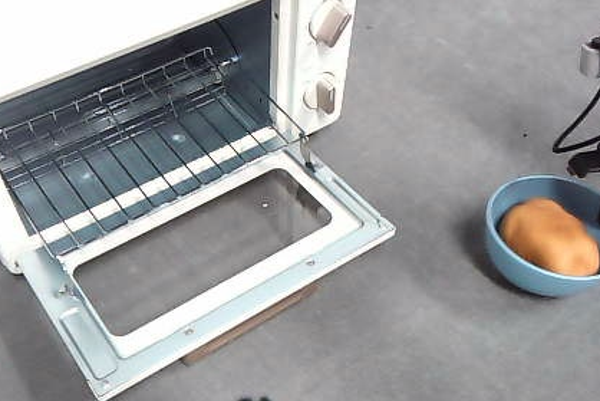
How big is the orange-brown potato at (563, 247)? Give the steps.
Actual size ≈ 8.5 cm
Opposite edges: (512, 209), (596, 272)
Size in the image = √((596 - 512)² + (272 - 209)²) = 105 px
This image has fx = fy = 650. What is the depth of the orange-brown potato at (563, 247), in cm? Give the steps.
Distance from the camera = focal length × actual size / size in the image = 650 × 8.5 / 105 = 52.6 cm
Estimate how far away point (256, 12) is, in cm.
57.8
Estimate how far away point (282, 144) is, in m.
0.65
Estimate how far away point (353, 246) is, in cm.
55.8
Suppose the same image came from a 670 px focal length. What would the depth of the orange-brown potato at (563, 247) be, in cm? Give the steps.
Distance from the camera = focal length × actual size / size in the image = 670 × 8.5 / 105 = 54.2 cm
